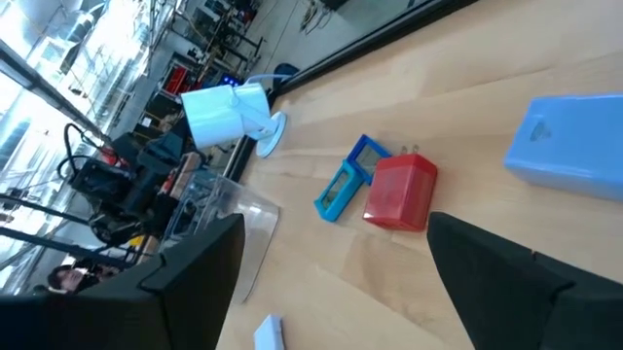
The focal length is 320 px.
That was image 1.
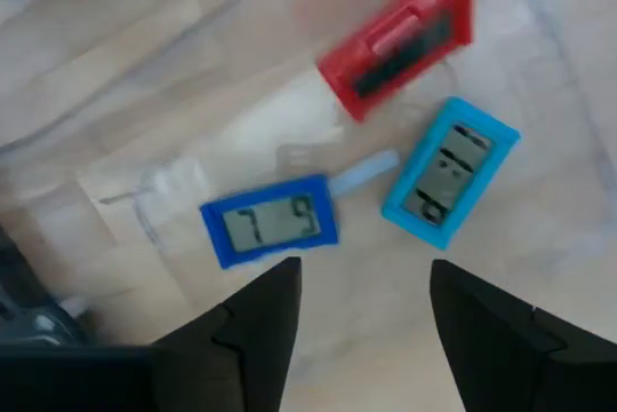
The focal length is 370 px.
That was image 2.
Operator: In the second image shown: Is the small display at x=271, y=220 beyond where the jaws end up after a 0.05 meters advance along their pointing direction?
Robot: Yep
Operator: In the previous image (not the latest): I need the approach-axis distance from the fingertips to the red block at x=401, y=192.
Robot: 0.121 meters
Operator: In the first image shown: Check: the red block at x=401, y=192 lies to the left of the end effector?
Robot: Nope
